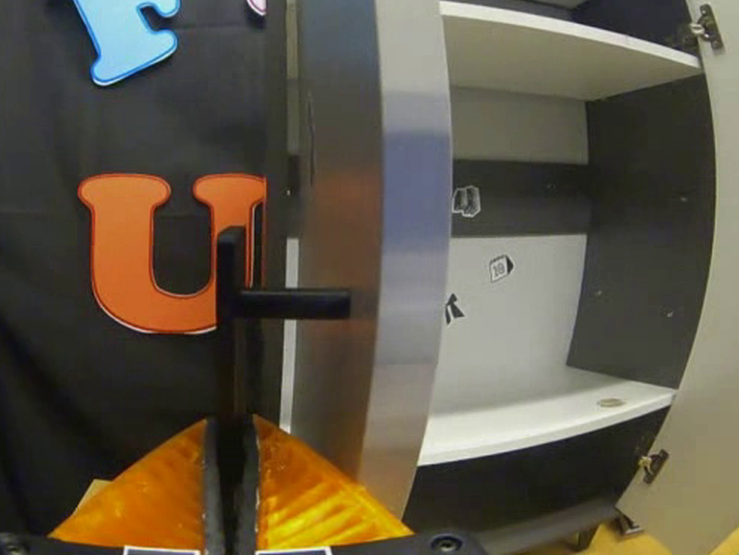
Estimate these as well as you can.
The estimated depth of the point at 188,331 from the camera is 697 mm.
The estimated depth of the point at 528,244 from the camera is 604 mm.
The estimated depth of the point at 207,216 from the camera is 674 mm.
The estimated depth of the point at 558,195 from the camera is 603 mm.
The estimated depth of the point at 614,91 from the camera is 498 mm.
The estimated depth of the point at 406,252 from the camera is 117 mm.
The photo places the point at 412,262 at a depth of 118 mm.
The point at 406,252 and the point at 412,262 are 3 mm apart.
